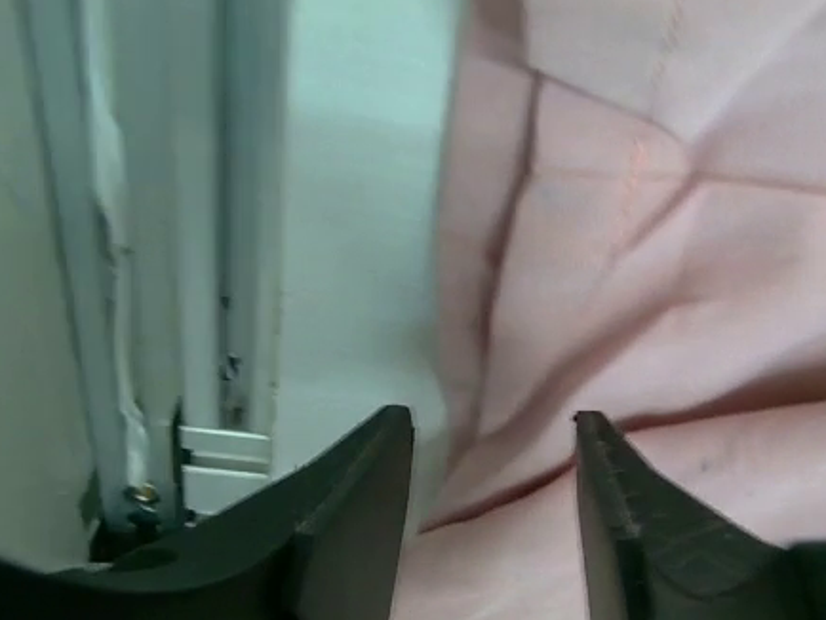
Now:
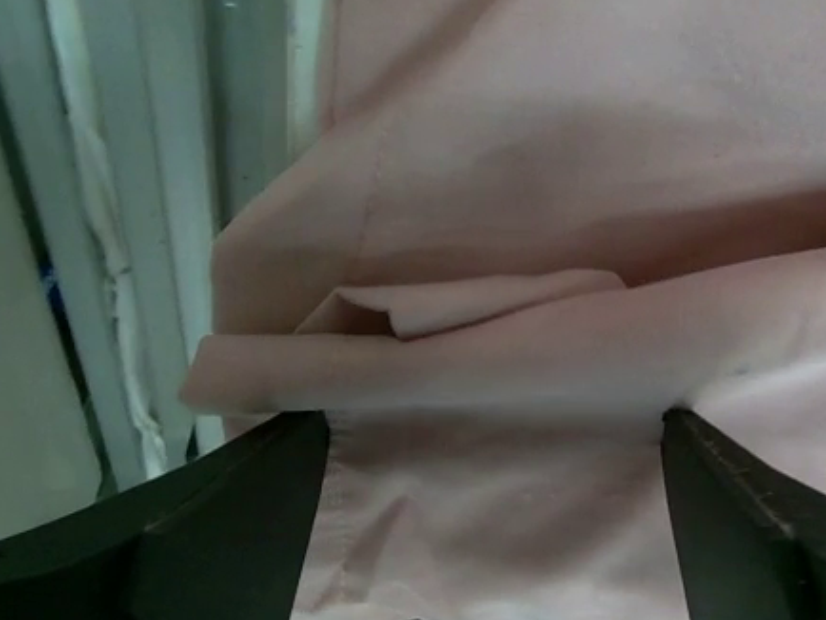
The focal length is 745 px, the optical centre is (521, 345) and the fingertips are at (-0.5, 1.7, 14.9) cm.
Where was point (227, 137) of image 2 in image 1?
[230, 132]
